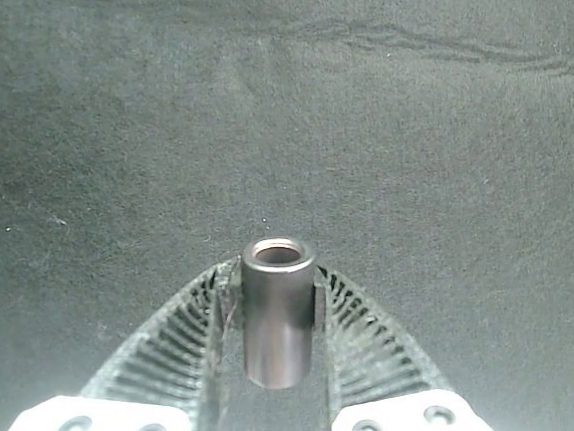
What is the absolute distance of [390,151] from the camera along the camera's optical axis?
0.27 m

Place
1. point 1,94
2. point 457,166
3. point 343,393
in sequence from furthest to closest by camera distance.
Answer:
point 457,166 → point 1,94 → point 343,393

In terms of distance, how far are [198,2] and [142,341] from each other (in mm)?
208

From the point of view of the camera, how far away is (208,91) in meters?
0.24

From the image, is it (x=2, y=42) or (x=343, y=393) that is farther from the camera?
(x=2, y=42)

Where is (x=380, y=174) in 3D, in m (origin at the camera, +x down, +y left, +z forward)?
(-0.025, -0.056, 0.270)

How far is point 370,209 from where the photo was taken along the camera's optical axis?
0.27 m

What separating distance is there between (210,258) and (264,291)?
0.12 m

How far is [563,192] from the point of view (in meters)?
0.27

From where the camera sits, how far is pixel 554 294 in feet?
0.86

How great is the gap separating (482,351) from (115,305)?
0.631ft

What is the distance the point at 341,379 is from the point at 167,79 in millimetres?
194

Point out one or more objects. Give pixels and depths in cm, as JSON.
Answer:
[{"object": "dark sleeve", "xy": [278, 319], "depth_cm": 12.1}]

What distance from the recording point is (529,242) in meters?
0.27

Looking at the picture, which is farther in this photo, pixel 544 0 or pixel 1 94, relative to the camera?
pixel 544 0

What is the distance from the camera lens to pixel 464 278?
0.842 ft

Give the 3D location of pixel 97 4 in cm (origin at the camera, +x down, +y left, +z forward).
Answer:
(-10.7, 9.6, 23.0)

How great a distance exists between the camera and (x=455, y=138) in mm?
276
